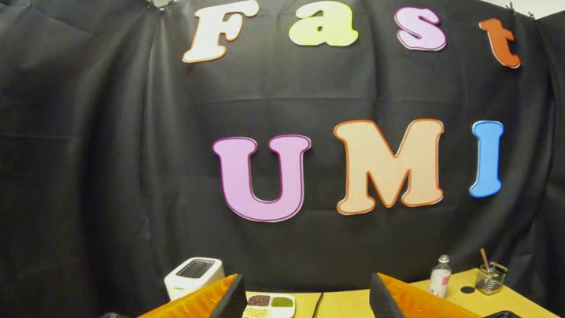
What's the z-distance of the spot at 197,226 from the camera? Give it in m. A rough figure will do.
0.80m
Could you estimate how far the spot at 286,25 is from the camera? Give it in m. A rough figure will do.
0.76m
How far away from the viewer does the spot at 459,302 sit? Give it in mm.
485mm
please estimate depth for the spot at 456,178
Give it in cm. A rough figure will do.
65cm
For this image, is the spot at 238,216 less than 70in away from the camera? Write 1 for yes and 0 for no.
1
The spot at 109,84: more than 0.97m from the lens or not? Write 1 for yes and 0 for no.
0
